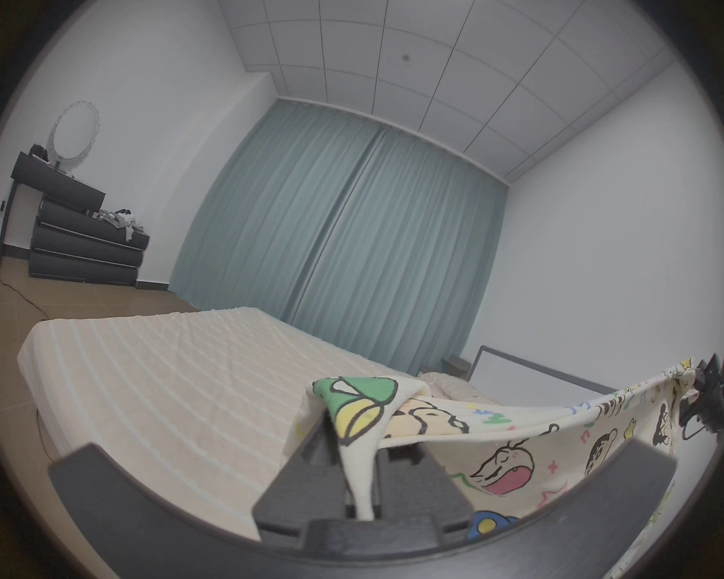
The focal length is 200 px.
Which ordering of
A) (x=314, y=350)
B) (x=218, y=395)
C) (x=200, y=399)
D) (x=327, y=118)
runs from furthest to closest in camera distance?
(x=327, y=118) → (x=314, y=350) → (x=218, y=395) → (x=200, y=399)

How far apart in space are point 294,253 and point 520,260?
2148 mm

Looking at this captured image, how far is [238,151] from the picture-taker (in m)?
1.836

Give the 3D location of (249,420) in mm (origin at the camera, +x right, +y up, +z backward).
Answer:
(-286, -334, -400)

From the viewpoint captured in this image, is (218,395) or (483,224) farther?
(483,224)

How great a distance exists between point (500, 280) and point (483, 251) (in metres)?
0.389

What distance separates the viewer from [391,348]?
5.968 feet

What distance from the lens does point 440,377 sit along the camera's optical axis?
1397 mm

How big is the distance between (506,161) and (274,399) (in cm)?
295.1

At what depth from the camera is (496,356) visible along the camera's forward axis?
1361 mm

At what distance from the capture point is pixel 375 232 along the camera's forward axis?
187.1 cm

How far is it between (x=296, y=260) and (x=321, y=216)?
1.632ft

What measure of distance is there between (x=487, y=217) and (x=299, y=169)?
2.177 metres

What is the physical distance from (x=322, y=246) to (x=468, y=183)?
1870 mm

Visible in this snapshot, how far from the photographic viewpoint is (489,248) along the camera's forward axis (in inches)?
76.34

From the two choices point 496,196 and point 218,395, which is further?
point 496,196

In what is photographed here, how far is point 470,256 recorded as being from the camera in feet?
6.304

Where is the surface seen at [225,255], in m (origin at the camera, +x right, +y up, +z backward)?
(-1.408, 0.351, -1.765)

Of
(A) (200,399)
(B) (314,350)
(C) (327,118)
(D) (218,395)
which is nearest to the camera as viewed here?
(A) (200,399)

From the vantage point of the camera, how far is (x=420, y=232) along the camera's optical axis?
1899 mm

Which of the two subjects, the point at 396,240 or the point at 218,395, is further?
the point at 396,240

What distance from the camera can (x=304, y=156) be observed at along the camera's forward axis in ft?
6.146

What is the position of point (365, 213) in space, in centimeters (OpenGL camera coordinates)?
(4.7, 76.3, -187.5)
